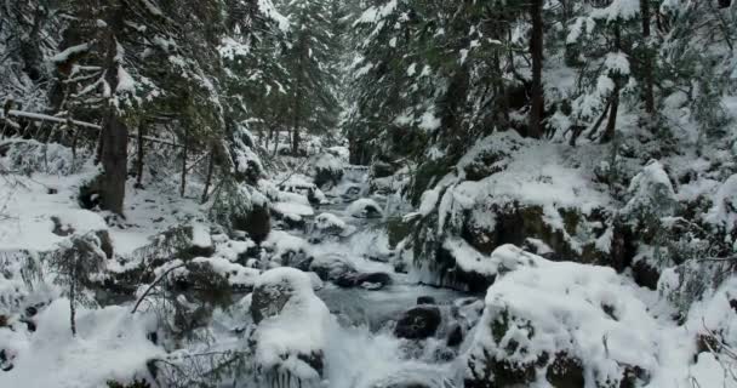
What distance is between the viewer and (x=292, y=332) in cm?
729

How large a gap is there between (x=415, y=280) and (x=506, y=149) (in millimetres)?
3866

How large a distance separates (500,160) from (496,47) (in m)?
2.72

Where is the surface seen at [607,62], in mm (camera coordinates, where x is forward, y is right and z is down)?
(9602, 4622, -2539)

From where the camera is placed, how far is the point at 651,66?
32.4 ft

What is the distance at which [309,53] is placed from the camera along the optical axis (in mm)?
29234

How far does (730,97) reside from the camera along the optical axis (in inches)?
347

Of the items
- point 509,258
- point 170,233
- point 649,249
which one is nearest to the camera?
point 170,233

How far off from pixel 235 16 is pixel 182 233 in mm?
7868

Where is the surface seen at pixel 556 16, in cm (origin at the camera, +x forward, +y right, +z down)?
(1269, 481, -453)

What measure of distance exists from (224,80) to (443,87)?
577cm

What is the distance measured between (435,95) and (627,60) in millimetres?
4535

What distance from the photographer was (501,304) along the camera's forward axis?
256 inches

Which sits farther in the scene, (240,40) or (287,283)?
(240,40)

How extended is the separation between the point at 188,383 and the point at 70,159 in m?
7.72

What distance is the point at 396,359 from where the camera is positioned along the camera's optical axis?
8266mm

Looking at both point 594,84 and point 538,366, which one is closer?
point 538,366

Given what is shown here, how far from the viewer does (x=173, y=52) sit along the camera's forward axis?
1002 cm

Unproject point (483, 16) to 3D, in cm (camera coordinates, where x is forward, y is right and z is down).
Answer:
(1130, 260, -403)

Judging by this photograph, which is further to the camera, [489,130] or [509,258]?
[489,130]

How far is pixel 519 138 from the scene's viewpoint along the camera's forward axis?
40.5 ft

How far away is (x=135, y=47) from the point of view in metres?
10.4

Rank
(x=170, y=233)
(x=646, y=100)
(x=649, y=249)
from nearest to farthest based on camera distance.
1. (x=170, y=233)
2. (x=649, y=249)
3. (x=646, y=100)
